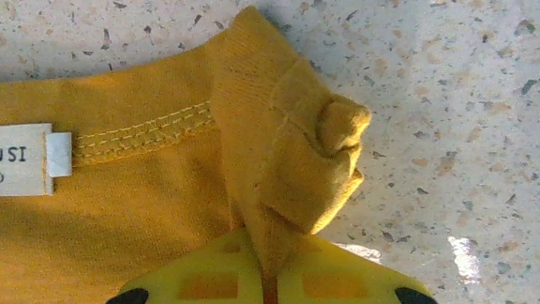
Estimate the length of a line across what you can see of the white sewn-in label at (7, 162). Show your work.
Actual size ≈ 2.0 cm
Edges: (6, 125), (8, 195)
Size in the image = √((8 − 6)² + (195 − 125)²) = 70 px
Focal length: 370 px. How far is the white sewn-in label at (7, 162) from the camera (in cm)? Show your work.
Depth = focal length × actual size / size in the image = 370 × 2.0 / 70 = 10.6 cm
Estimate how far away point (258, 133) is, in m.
0.079
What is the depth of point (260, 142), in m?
0.078
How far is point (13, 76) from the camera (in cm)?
10.7
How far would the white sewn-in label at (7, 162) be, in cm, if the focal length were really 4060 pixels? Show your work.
Depth = focal length × actual size / size in the image = 4060 × 2.0 / 70 = 116.0 cm
